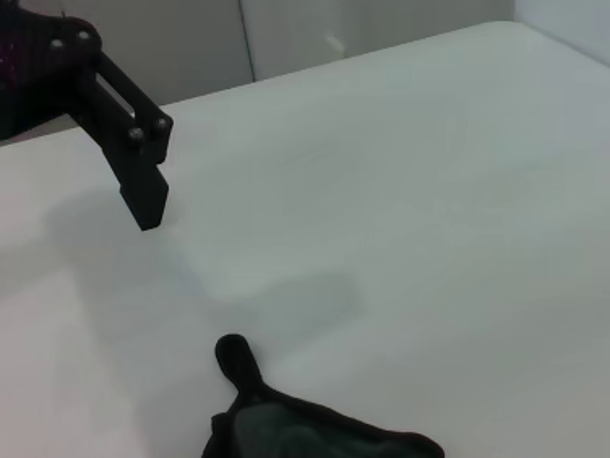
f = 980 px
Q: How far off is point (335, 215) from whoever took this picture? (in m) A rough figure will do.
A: 0.60
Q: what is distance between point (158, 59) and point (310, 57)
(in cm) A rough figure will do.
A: 37
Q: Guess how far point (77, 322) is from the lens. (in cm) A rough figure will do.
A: 54
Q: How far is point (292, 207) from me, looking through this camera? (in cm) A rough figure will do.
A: 62
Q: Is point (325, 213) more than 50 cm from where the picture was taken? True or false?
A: True
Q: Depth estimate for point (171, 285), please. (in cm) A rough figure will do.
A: 56
